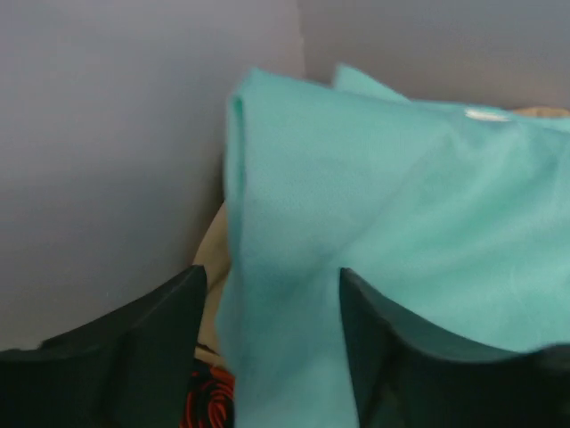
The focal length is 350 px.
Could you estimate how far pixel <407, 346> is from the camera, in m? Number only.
0.069

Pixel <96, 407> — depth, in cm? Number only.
6.2

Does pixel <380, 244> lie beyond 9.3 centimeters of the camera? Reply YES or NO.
YES.

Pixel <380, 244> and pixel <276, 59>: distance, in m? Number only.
0.136

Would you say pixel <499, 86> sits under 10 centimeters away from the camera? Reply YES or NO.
NO.

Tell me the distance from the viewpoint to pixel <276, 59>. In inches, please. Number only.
8.7

